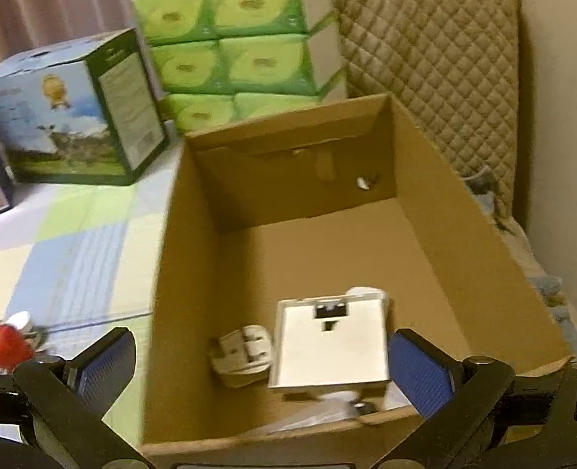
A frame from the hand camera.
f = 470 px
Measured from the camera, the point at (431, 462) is six centimetres away.
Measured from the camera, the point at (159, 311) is twenty-eight centimetres away.
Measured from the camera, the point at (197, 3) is fifty-six centimetres away.
